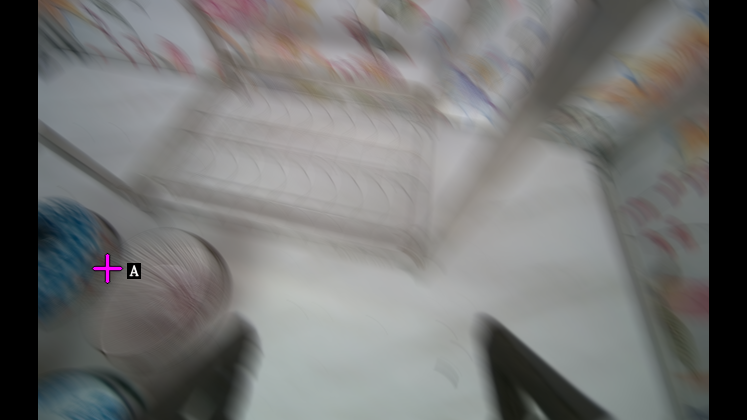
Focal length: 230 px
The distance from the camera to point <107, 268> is 25.9cm.
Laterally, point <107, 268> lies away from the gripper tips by 28.3cm to the left.
